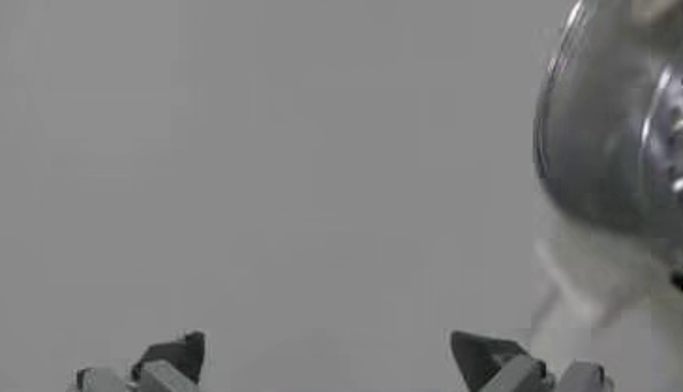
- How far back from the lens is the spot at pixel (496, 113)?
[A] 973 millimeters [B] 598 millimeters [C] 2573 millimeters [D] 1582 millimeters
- [B] 598 millimeters
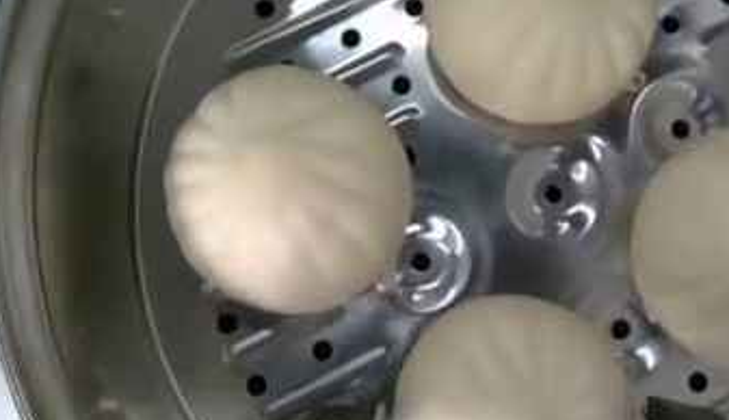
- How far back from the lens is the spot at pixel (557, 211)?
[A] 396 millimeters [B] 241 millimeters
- [B] 241 millimeters
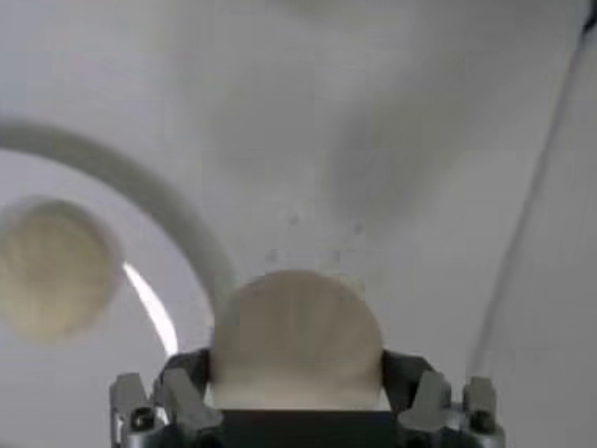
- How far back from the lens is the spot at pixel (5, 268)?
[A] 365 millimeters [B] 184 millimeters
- [A] 365 millimeters
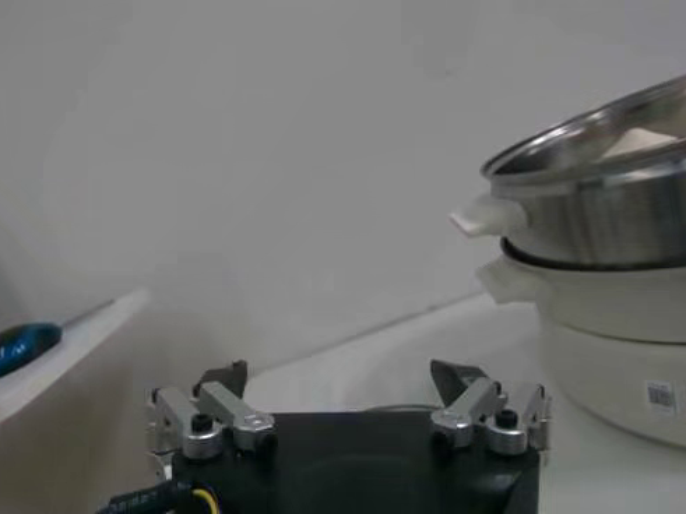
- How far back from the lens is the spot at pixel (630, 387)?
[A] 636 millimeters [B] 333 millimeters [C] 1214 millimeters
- [B] 333 millimeters
